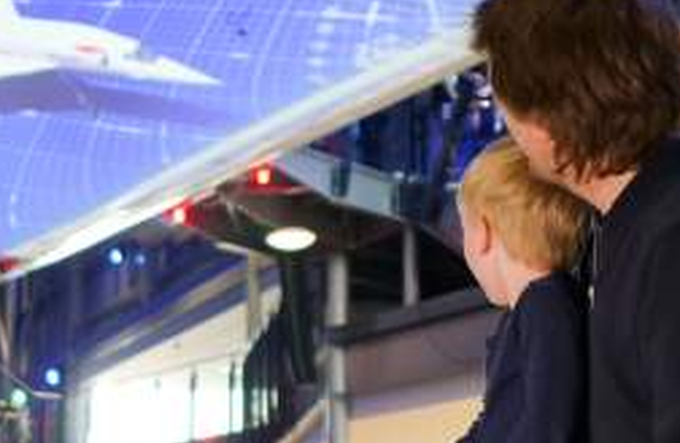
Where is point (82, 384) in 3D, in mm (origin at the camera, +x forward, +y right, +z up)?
(29001, -4255, -2703)

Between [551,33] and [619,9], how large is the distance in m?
0.07

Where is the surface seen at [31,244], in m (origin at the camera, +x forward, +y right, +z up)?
(6.93, -1.22, -0.09)

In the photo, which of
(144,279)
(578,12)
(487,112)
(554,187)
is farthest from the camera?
(144,279)

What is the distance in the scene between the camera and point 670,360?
1698mm

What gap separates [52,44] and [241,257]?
17.7 m

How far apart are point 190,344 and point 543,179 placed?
2532cm

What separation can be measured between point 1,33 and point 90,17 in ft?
2.19

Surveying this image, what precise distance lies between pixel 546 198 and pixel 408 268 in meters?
12.2

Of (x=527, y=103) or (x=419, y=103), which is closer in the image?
(x=527, y=103)

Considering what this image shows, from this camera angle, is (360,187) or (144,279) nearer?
(360,187)

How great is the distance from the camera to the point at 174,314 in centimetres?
2666

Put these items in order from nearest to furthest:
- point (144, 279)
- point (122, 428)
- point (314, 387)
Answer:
point (314, 387) → point (122, 428) → point (144, 279)

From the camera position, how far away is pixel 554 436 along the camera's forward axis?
6.93 feet

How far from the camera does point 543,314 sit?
2.14 m

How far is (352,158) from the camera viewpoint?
14.1 m

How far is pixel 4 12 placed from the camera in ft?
21.6

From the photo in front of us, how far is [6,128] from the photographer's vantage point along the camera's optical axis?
265 inches

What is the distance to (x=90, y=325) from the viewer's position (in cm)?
2886

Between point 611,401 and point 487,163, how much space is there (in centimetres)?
50

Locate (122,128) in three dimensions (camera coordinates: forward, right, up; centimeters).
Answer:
(614, -76, 33)

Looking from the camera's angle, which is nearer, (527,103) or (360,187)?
(527,103)

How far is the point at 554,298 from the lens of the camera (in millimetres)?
2151
